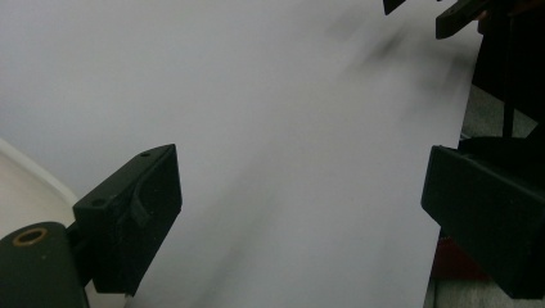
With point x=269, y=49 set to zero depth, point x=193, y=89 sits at -52 mm.
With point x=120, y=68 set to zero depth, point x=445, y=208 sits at -148 mm.
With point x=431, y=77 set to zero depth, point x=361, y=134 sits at -70 mm.
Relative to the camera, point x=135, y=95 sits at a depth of 223 mm.
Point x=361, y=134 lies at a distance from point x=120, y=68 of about 217 mm.
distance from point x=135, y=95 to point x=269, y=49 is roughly 141 mm
